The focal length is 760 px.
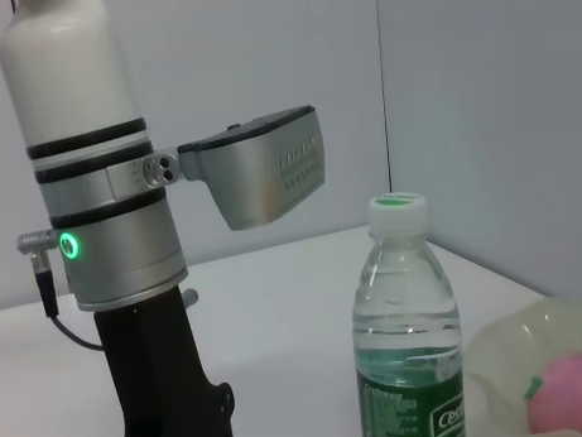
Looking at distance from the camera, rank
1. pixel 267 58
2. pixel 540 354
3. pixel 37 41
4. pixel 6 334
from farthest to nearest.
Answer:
pixel 267 58 → pixel 6 334 → pixel 540 354 → pixel 37 41

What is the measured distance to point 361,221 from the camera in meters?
0.966

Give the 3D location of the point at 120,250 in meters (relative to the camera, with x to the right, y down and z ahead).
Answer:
(-0.078, 0.015, 0.349)

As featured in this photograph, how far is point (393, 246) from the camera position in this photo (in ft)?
1.343

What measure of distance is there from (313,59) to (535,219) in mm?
325

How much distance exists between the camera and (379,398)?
421mm

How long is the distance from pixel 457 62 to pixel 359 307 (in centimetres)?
41.7

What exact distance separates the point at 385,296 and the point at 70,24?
0.690 ft

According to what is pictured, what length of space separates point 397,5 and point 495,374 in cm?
49.4

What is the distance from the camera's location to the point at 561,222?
26.43 inches

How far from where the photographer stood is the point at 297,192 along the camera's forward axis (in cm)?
35.6

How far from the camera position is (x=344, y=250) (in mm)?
884

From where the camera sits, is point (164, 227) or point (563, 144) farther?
point (563, 144)

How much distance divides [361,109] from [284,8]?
156mm

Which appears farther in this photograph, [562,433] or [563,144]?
[563,144]

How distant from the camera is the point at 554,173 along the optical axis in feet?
2.178

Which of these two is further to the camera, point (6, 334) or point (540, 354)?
point (6, 334)

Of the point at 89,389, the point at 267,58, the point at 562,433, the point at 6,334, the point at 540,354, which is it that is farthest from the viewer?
the point at 267,58

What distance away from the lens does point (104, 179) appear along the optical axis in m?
0.345

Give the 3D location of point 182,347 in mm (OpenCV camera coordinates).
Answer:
(-52, 62, 369)

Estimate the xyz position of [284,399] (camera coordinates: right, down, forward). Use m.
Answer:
(-0.005, 0.135, 0.575)

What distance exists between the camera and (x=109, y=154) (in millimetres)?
345
